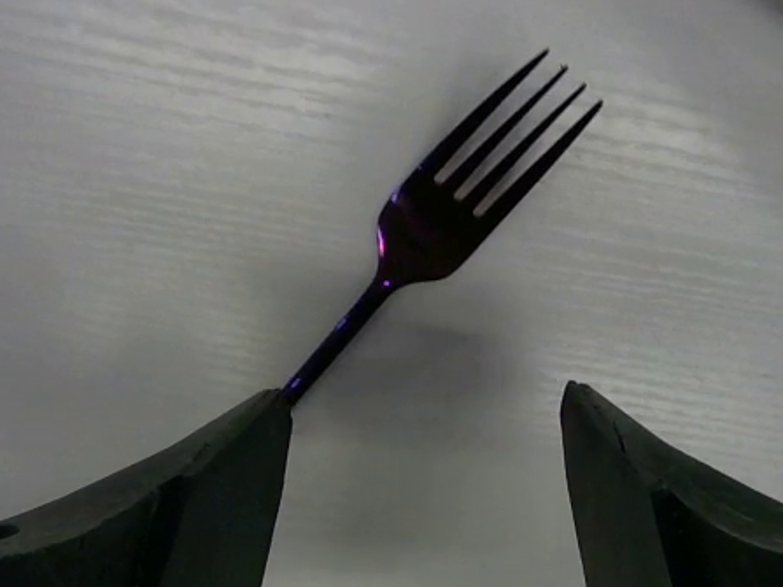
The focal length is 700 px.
Measured from the fingertips, the purple fork located at (431, 228) is 4.3 cm away.
